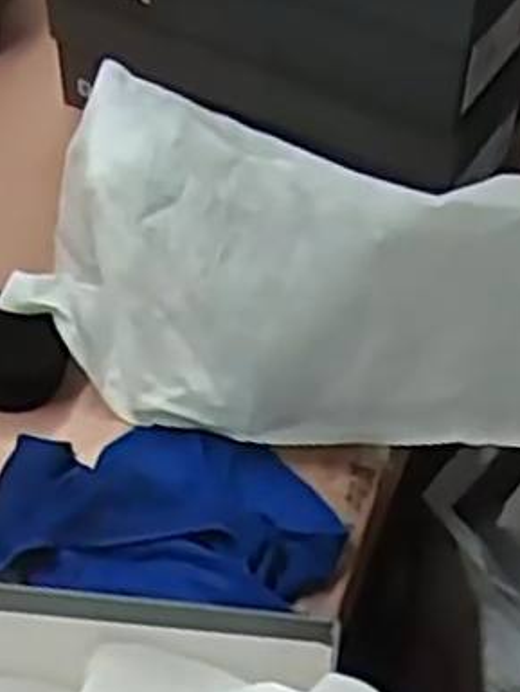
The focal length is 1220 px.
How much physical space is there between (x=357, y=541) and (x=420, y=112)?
24.7 cm

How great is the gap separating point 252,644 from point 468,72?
335 millimetres

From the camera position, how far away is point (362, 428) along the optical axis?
2.020ft

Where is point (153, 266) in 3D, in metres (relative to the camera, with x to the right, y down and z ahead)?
(-0.058, -0.043, 0.666)

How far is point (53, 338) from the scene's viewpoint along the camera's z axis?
670 millimetres

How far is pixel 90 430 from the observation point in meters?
0.671

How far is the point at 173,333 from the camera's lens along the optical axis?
0.647 metres

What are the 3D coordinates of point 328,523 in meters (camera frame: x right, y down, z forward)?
(0.034, 0.089, 0.615)

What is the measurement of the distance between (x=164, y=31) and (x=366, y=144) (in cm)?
14.4

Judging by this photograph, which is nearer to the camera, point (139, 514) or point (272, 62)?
point (139, 514)

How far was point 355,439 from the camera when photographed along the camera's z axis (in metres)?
0.624

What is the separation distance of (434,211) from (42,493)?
0.237 metres

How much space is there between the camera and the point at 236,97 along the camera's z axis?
758mm

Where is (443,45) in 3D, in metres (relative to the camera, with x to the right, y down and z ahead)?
(0.098, -0.160, 0.650)

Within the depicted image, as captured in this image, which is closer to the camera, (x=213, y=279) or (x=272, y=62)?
(x=213, y=279)

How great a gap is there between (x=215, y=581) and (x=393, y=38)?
0.990ft

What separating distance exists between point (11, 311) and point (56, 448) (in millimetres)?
87

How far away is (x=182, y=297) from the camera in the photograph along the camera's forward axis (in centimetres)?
64.4

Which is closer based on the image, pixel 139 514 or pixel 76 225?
pixel 139 514

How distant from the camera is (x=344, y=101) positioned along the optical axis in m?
0.715

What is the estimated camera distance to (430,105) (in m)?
0.689
